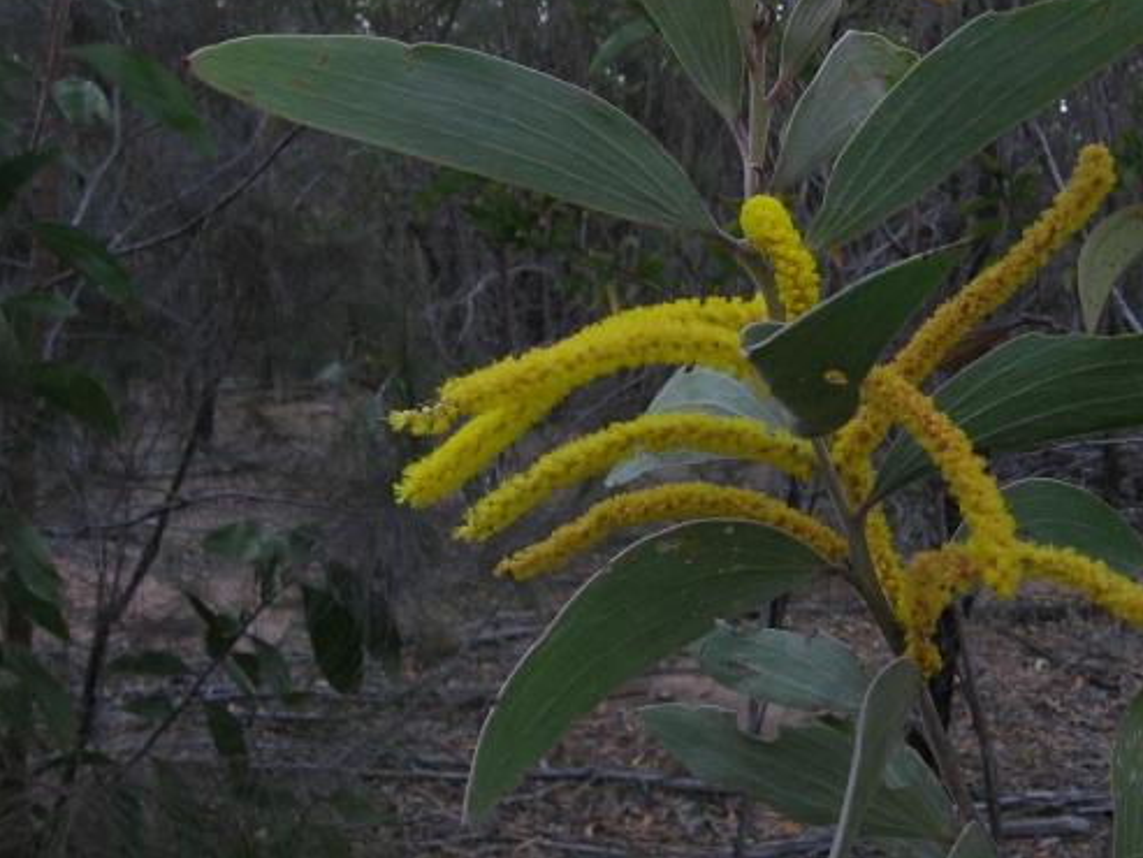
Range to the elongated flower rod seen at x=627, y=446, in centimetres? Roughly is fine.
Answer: about 39cm
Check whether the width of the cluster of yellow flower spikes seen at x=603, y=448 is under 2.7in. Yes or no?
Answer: yes
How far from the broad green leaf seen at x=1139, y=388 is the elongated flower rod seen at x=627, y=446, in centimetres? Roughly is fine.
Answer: about 10cm
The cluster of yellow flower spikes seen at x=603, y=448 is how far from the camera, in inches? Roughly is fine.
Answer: about 15in
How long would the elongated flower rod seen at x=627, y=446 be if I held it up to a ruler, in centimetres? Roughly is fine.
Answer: about 7cm
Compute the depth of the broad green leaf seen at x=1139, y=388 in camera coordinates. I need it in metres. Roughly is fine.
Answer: about 0.37m
